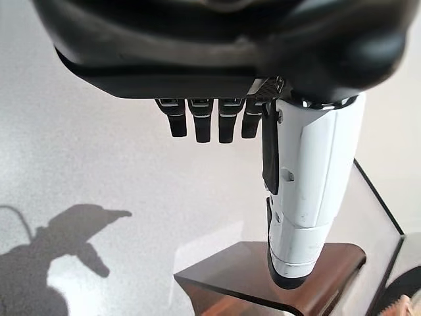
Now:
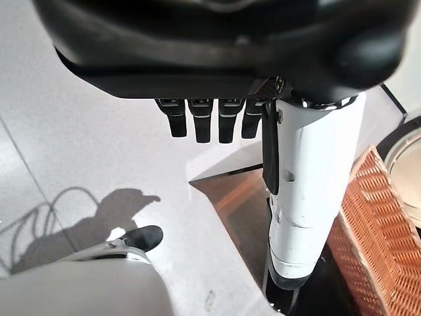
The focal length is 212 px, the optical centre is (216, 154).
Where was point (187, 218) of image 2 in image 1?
out of view
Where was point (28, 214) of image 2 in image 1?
out of view
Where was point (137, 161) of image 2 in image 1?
[123, 234]
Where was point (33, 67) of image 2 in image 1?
[55, 104]
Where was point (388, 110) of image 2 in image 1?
[386, 230]
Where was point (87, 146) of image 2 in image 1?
[73, 203]
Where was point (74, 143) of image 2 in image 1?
[58, 196]
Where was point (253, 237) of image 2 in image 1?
out of view
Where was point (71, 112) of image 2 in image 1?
[72, 159]
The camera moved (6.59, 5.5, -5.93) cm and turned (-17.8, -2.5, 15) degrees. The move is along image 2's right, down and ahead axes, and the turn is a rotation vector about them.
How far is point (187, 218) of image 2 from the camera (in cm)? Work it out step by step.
Same point in image 1: out of view, so can't triangulate
Estimated depth ≈ 63.0 cm
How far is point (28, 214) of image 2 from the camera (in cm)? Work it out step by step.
Same point in image 1: out of view, so can't triangulate
Estimated depth ≈ 48.1 cm
